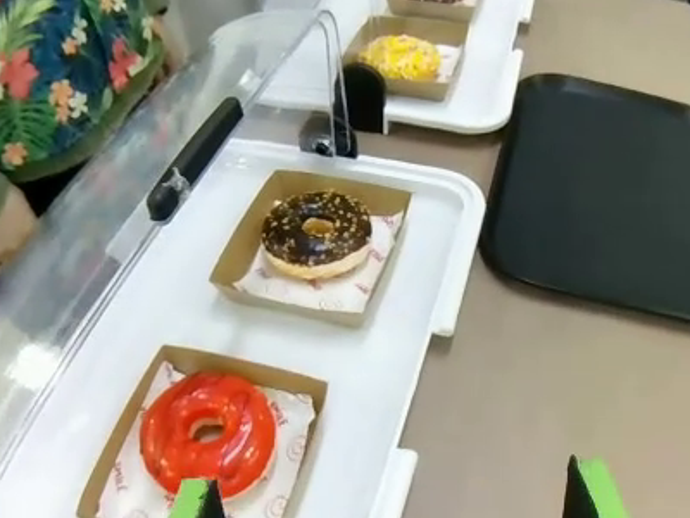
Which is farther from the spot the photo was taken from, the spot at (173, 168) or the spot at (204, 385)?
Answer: the spot at (204, 385)
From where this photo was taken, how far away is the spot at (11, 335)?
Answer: 28 centimeters
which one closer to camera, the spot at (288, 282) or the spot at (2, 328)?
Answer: the spot at (2, 328)
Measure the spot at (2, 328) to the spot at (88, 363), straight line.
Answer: 19 centimeters
